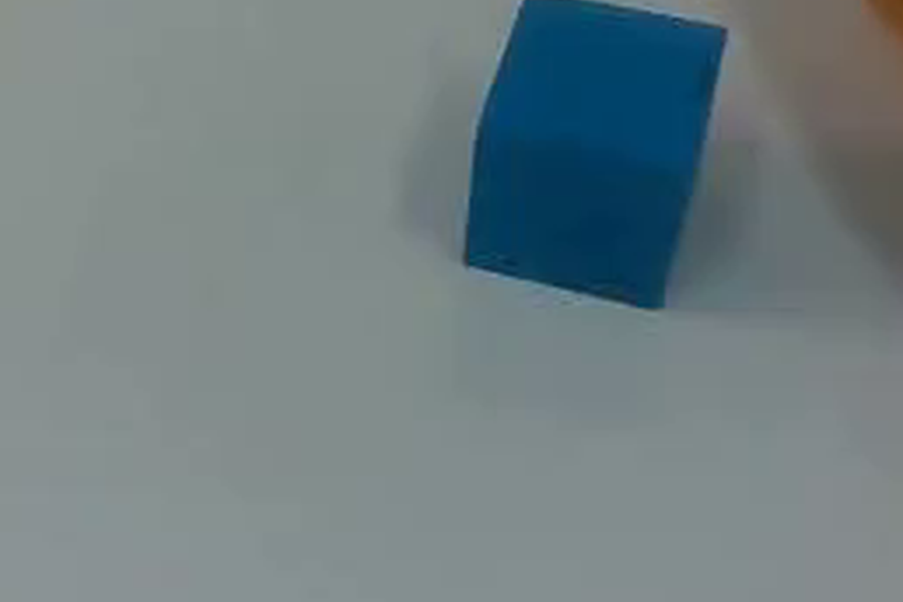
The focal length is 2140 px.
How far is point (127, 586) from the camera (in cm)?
46.6
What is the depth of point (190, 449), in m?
0.490
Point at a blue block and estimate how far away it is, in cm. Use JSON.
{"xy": [596, 110], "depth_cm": 49.3}
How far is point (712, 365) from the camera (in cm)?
50.4
